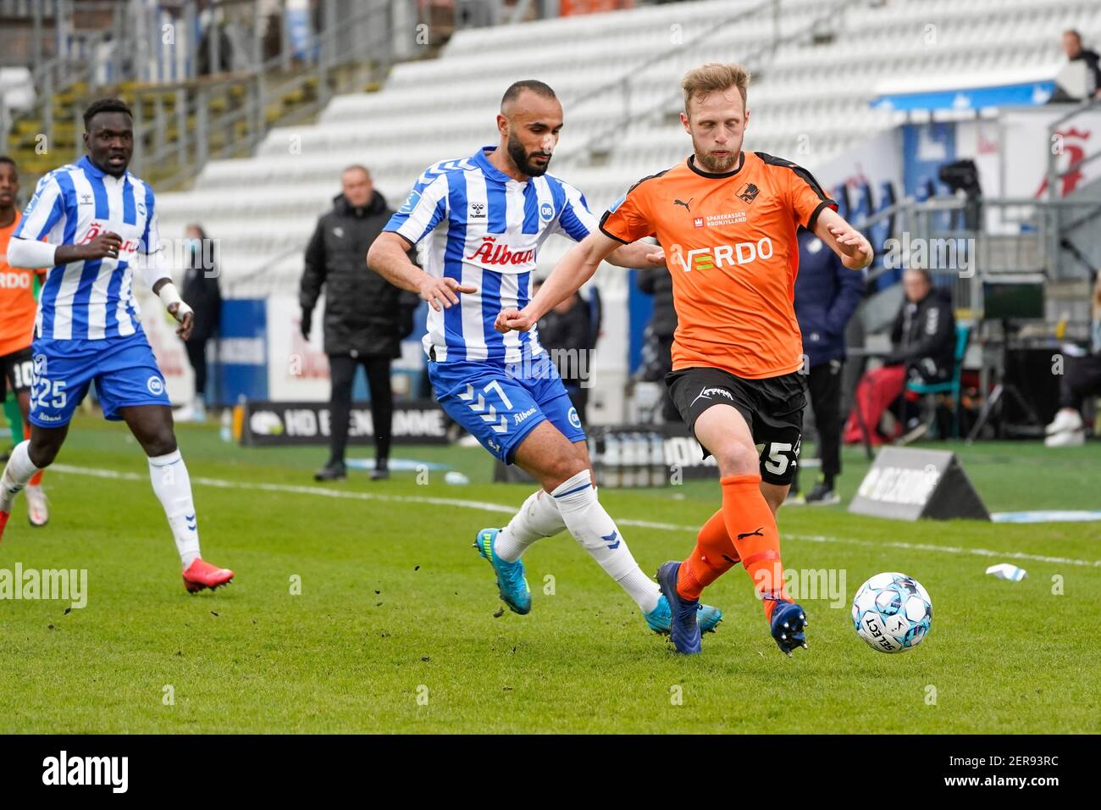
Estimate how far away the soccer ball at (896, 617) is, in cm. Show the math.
Edges: (850, 612), (933, 612)
Physical size ≈ 29.7 cm
Size in the image = 933 - 850 = 83 px
Focal length ≈ 1800 px
Distance = focal length · physical size / size in the image = 1800 · 29.7 / 83 = 644.1 cm
